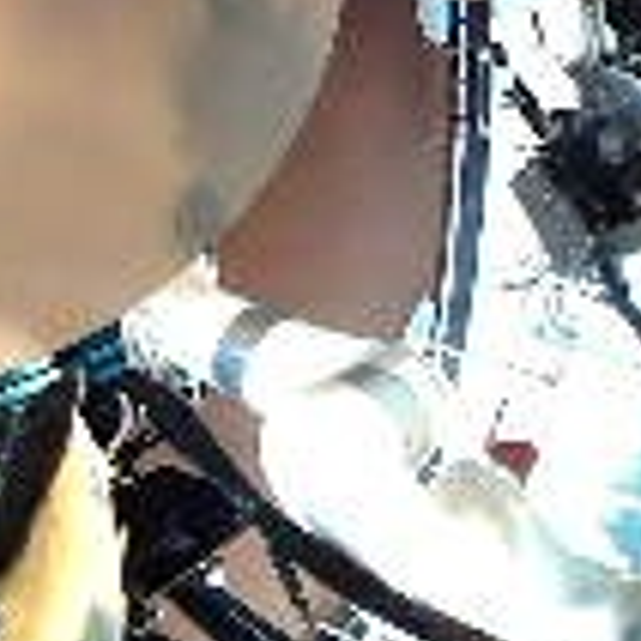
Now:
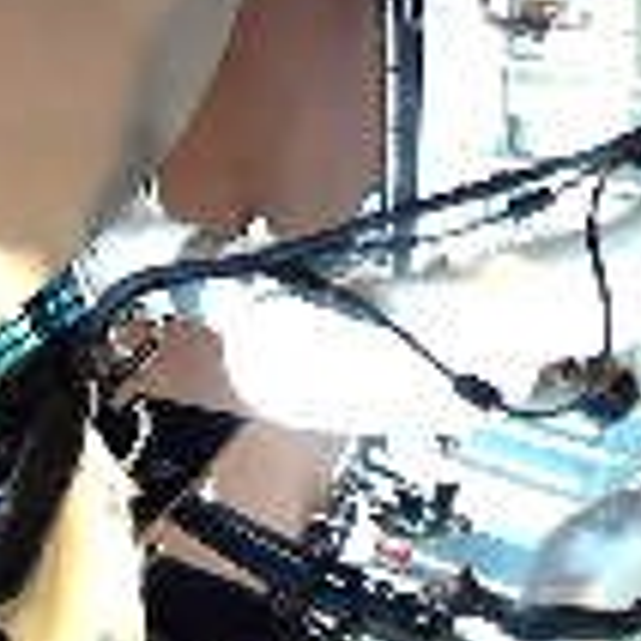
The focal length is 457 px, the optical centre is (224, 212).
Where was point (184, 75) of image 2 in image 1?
[256, 150]
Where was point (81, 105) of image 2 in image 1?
[154, 164]
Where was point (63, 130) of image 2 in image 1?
[134, 184]
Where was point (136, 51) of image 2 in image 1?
[213, 121]
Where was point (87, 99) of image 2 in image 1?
[161, 159]
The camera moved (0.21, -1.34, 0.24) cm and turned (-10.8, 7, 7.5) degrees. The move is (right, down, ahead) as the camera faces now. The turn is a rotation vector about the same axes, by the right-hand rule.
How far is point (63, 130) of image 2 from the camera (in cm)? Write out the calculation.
In image 1: (134, 184)
Lens distortion: too large to triangulate
Depth by eye ≈ 34.9 cm
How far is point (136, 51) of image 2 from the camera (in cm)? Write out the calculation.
In image 1: (213, 121)
Lens distortion: too large to triangulate
Depth by eye ≈ 39.0 cm
